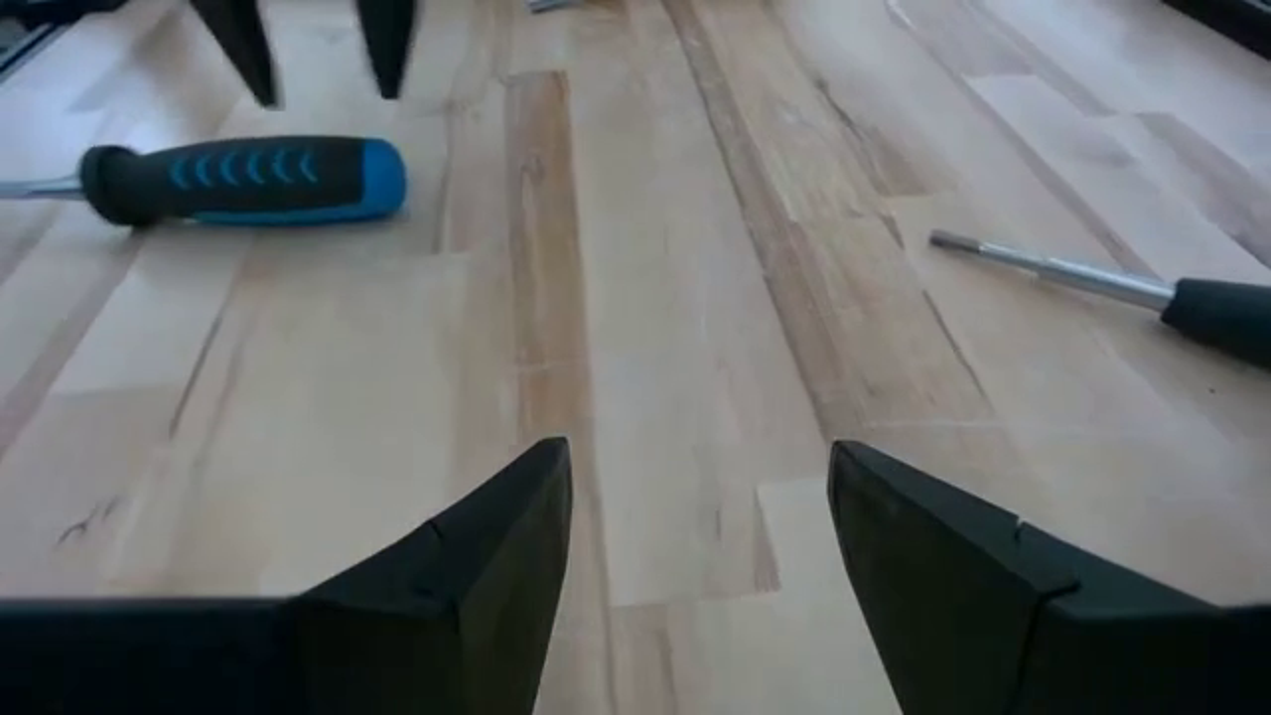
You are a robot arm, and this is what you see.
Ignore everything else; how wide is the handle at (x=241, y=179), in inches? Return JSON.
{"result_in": 1.3}
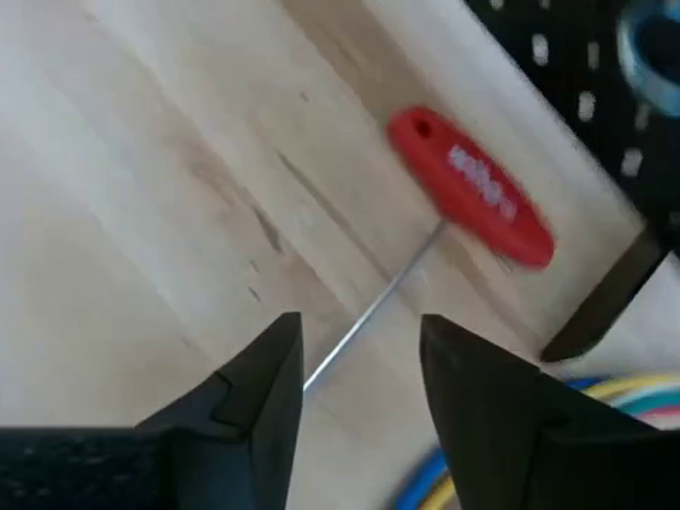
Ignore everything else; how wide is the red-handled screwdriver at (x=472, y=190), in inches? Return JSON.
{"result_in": 1.0}
